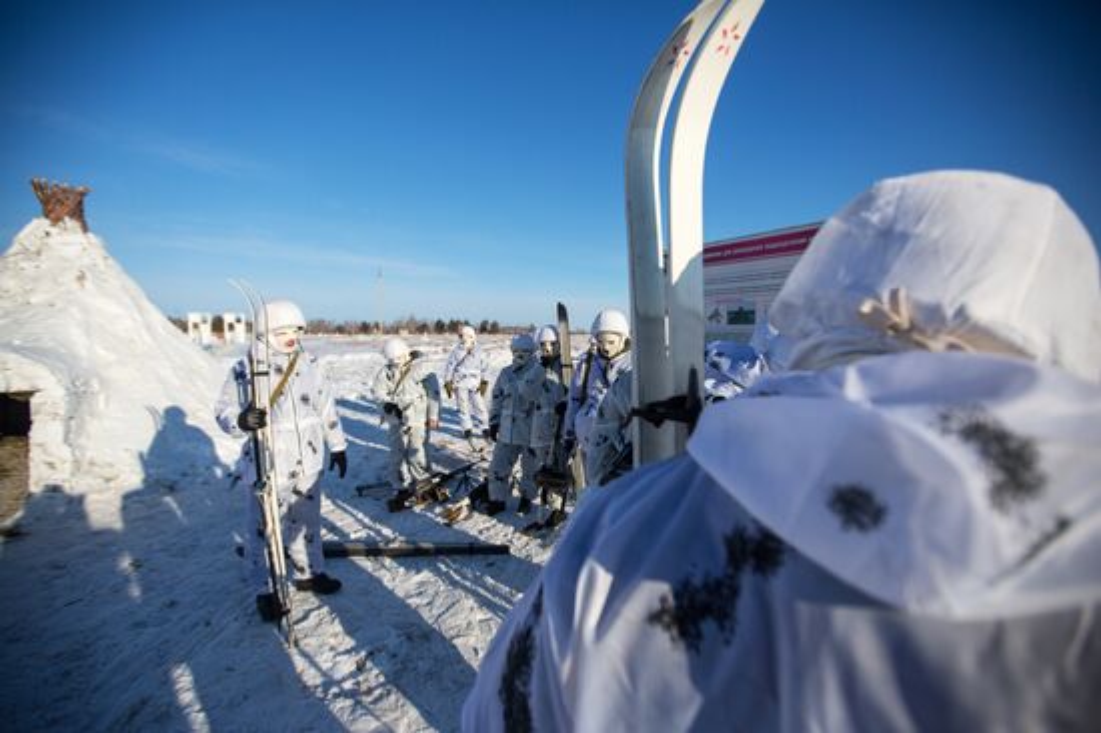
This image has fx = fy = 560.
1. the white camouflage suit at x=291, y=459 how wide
Around 0.66m.
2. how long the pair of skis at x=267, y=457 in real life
Around 2.03m.
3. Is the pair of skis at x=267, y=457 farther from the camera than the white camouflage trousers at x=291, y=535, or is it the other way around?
The white camouflage trousers.
